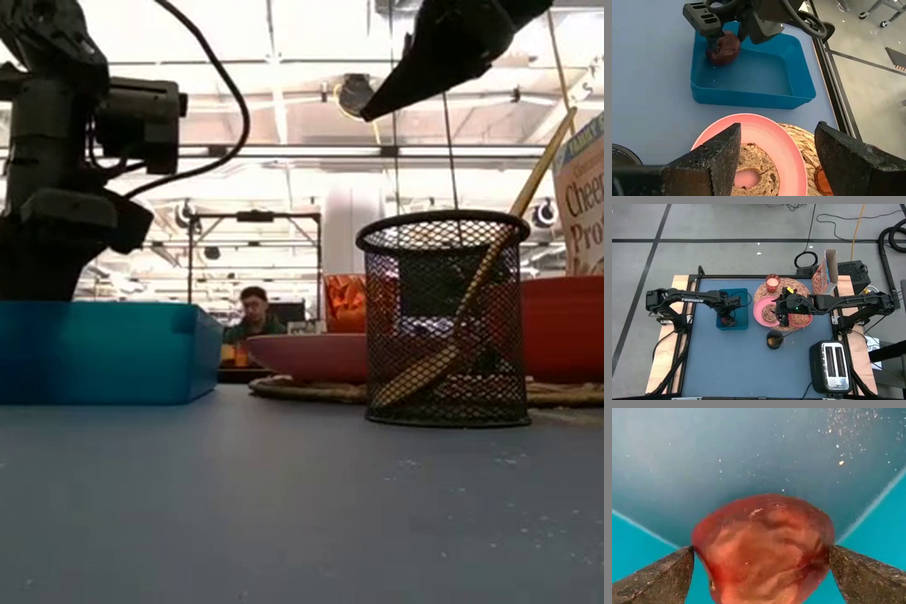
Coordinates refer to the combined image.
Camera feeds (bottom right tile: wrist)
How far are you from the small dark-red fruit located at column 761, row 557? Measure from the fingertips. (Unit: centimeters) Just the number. 1.8
